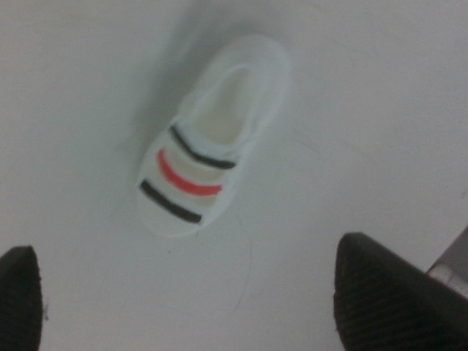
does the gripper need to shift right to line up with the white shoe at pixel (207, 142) Yes.
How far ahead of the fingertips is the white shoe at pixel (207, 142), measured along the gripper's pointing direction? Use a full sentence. In the pointing direction, the distance still to close between the jaws and the white shoe at pixel (207, 142) is 5.7 in.
